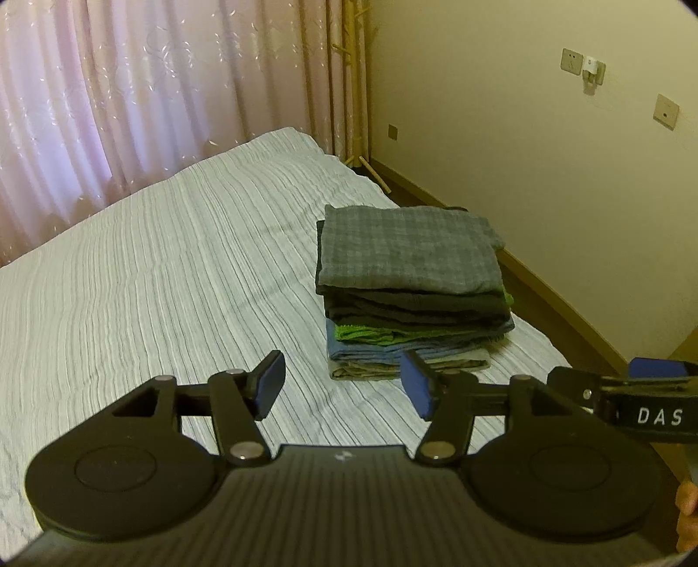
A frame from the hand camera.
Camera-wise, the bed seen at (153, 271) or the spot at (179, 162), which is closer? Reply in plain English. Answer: Should be the bed seen at (153, 271).
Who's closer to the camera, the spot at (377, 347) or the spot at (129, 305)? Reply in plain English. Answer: The spot at (377, 347), it seems.
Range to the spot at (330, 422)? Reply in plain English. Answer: It's roughly 474 millimetres from the lens.
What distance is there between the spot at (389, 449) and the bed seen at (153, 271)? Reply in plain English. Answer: It's about 806 millimetres.
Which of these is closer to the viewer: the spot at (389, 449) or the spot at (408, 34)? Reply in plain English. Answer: The spot at (389, 449) is in front.
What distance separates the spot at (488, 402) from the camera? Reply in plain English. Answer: It's about 85 millimetres away.
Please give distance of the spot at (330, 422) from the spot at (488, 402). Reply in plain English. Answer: Around 434 millimetres, point to point.
